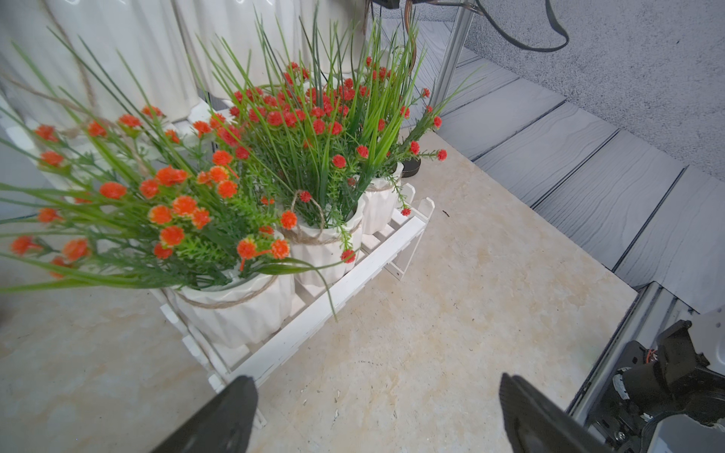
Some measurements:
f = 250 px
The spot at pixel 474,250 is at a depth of 0.529 metres.
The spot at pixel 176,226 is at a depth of 0.119 metres.
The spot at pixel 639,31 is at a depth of 0.474 metres.
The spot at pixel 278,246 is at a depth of 0.124 metres.
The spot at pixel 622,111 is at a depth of 0.534 metres.
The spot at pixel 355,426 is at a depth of 0.313 metres.
